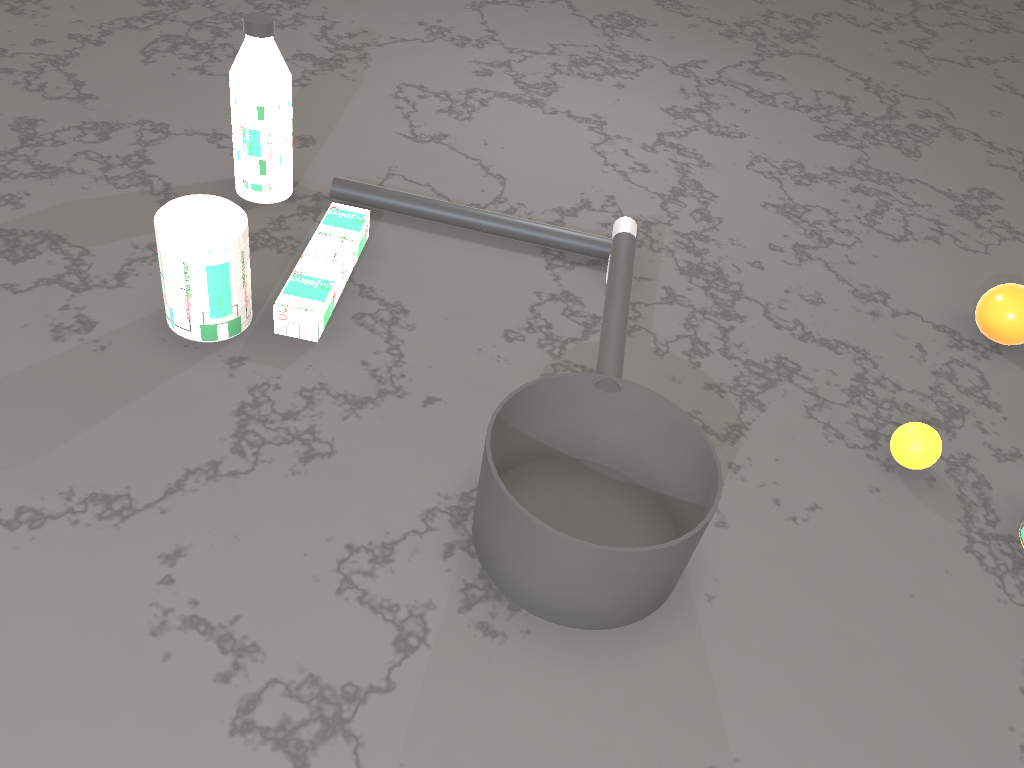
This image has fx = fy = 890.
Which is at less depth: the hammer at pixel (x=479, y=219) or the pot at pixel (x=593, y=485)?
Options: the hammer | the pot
the pot
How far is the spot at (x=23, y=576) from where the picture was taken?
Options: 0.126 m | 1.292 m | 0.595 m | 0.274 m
0.595 m
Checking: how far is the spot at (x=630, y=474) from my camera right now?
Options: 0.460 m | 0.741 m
0.741 m
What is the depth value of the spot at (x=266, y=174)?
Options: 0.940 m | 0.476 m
0.940 m
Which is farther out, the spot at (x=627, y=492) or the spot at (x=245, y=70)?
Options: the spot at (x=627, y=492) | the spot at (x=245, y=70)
the spot at (x=245, y=70)
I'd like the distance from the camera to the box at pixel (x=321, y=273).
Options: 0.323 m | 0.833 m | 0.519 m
0.833 m
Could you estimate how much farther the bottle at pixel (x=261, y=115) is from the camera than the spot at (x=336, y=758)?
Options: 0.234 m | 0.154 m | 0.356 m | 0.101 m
0.356 m
